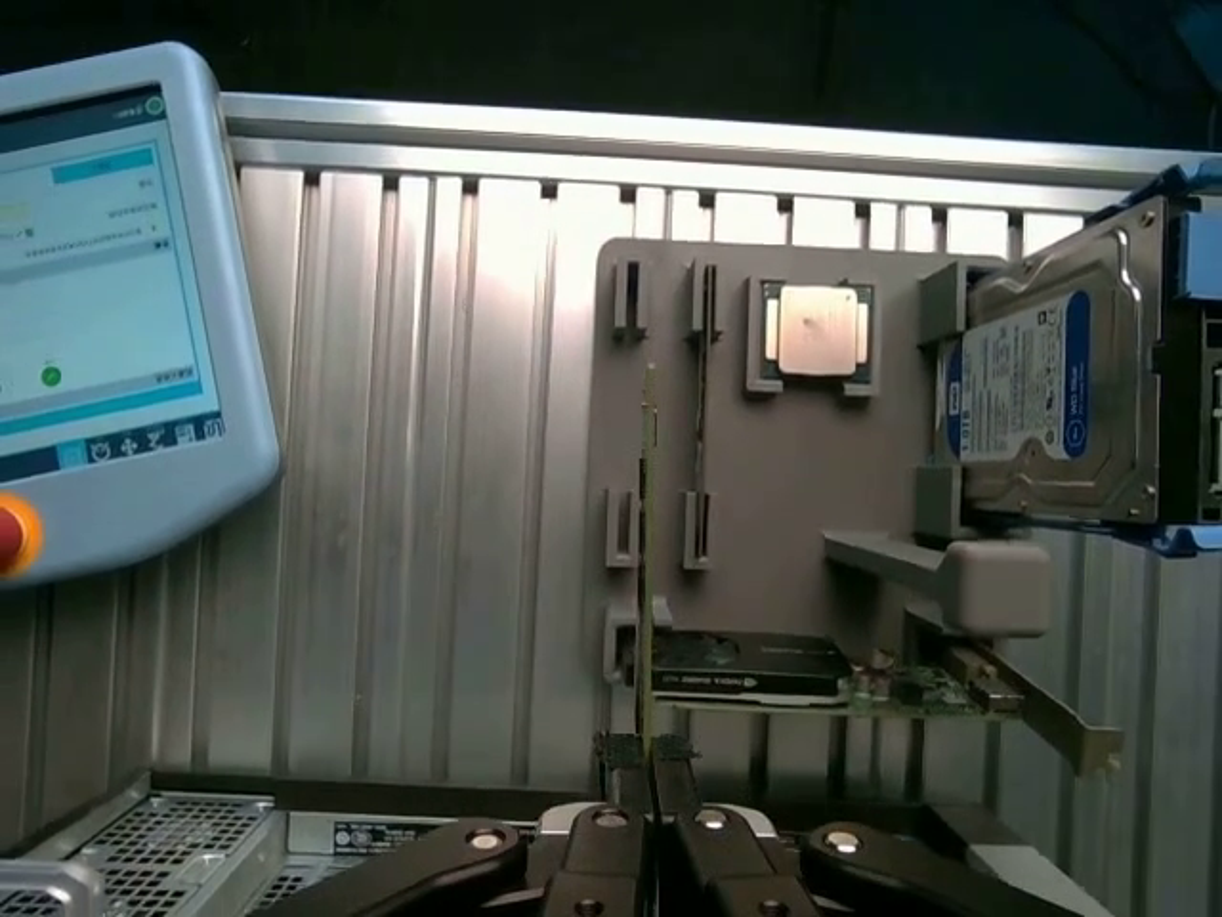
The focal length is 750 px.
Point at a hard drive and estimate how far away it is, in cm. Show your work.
Pixel: (1079, 409)
Edge pixels: (1078, 234), (1078, 522)
Size in pixels = 522 - 234 = 288 px
True size: about 10.4 cm
Depth = focal length * true size / size in pixels = 750 * 10.4 / 288 = 27.1 cm
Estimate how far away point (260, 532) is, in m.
0.368
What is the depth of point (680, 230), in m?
0.380
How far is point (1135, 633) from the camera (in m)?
0.382
